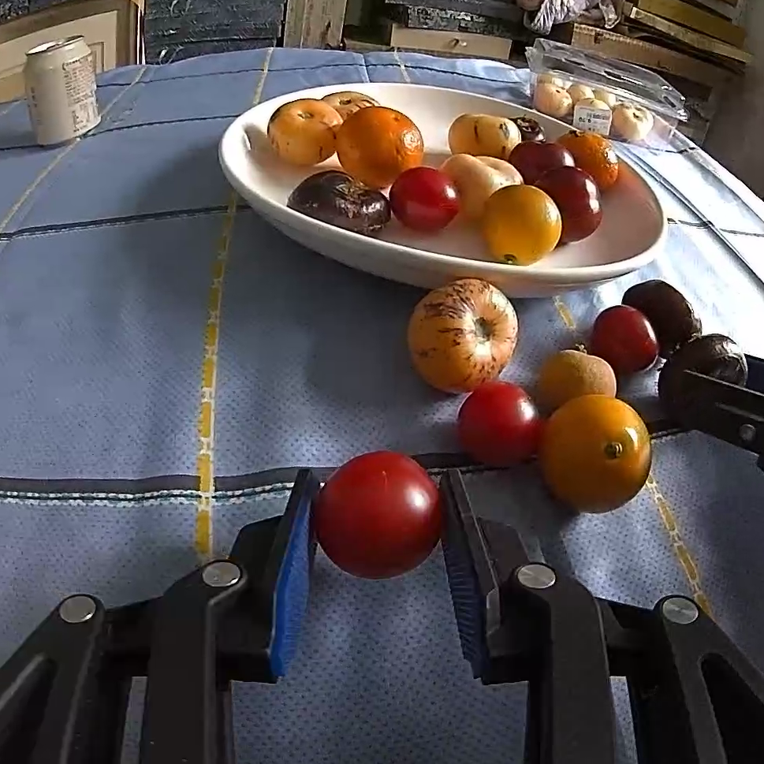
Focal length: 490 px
Estimate the red fruit @ <375, 516>'s real width, not how big it looks in the image. In centimetres, please.
Answer:
3.0
Which one is more distant from the lens: the red fruit @ <375, 516> or the white oval plate?
Answer:
white oval plate
How far is the red fruit @ <375, 516> away from the white can @ <60, 71> in centimetres?
Answer:
40.4
